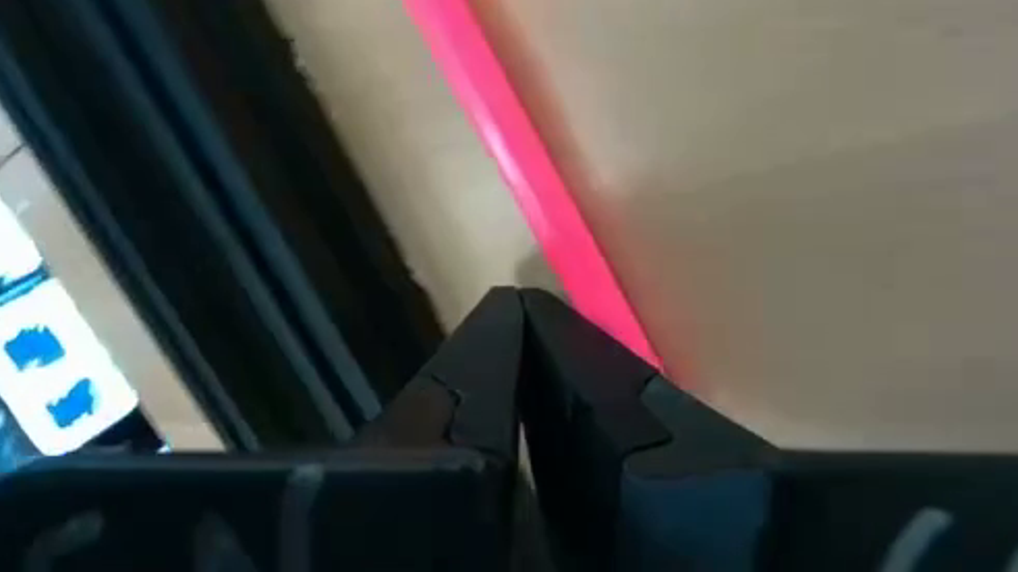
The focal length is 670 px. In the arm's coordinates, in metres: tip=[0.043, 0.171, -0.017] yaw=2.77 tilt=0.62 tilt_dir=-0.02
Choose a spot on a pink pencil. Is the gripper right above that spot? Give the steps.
Pink pencil: pixel (469, 98)
Where the gripper would land: (531, 322)
Gap right in the image ≈ -0.008 m
Gap up in the image ≈ 0.040 m
Image right, in the arm's axes = (cos(yaw), sin(yaw)) = (cos(2.77), sin(2.77)) = (-0.932, 0.363)
Image up, in the arm's axes = (-sin(yaw), cos(yaw)) = (-0.363, -0.932)
Move = gap right × image right + gap up × image up = -0.008 × (-0.932, 0.363) + 0.040 × (-0.363, -0.932) = (-0.007, -0.040) m
Target = tip + move = (0.043, 0.171) + (-0.007, -0.040) = (0.036, 0.131) m
Length of the move = √((-0.007)² + (-0.040)²) = 0.041 m
Lined up (within 0.02 m)? 0.041 ≥ 0.02, so no
